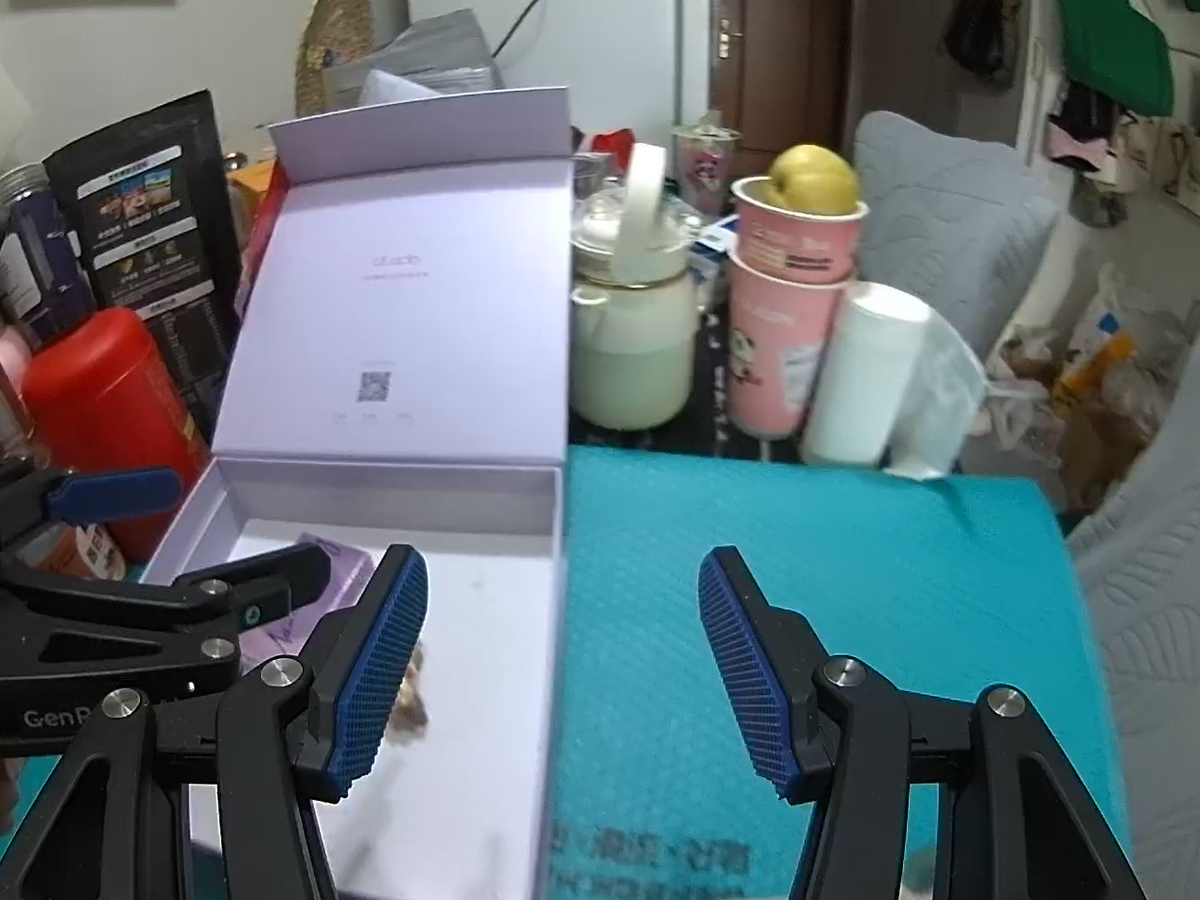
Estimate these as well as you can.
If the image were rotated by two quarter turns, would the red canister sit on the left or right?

right

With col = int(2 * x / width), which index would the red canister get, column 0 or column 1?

column 0

